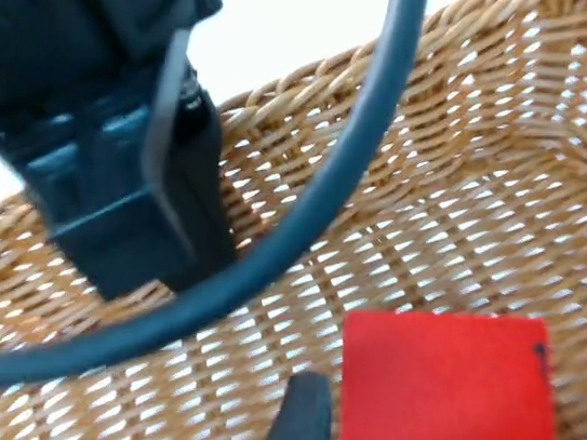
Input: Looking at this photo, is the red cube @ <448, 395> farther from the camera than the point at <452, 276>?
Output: no
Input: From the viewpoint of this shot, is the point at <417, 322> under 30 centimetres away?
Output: yes
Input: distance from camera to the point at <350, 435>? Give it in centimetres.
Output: 16 centimetres
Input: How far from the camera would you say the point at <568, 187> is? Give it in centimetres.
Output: 25 centimetres
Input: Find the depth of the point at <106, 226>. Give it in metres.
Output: 0.12 metres
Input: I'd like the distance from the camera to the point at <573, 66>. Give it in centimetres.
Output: 23 centimetres
